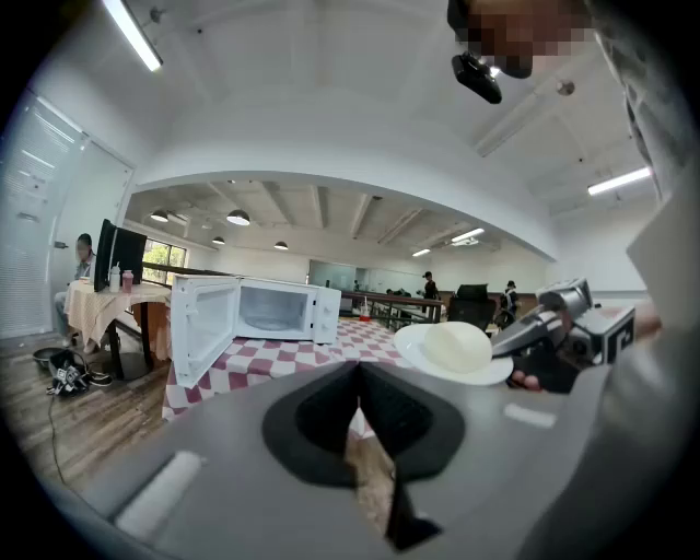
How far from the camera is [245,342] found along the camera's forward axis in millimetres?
567

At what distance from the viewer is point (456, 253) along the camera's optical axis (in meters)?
5.02

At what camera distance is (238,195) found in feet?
11.30

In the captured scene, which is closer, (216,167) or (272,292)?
(272,292)

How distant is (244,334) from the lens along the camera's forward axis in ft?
1.94

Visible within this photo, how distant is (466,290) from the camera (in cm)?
146.8

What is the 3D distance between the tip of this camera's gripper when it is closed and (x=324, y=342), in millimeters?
651

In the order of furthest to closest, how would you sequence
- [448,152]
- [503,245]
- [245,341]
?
[503,245]
[448,152]
[245,341]

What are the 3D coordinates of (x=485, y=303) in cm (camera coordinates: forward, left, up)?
(120.5, -114.7, -20.8)

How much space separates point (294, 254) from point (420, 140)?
4.07 metres

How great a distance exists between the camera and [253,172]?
1.46 metres

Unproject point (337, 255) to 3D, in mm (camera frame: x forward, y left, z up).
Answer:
(4794, 455, 713)

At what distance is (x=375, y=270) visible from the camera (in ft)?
16.21

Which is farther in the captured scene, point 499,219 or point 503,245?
point 503,245

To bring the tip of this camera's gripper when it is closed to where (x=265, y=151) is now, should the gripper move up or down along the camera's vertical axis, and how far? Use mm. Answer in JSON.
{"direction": "up", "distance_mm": 1474}

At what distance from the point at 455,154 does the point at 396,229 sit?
9.188ft

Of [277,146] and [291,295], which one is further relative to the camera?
[277,146]

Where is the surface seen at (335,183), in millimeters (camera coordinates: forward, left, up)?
(1638, 192, 1048)

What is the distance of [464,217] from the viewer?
1861 mm

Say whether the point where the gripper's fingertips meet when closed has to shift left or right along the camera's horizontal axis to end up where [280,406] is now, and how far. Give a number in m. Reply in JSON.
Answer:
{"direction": "left", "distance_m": 0.036}

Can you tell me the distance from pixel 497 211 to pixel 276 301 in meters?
2.95

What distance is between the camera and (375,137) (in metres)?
1.56

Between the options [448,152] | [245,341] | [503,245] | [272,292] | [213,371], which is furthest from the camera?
[503,245]

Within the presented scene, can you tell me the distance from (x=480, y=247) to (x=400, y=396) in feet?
18.79

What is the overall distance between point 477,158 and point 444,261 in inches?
152.38

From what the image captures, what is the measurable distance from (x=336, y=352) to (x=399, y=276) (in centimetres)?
464.0

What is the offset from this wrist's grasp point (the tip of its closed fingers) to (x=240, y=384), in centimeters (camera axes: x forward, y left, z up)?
(29.6, 36.0, -27.5)
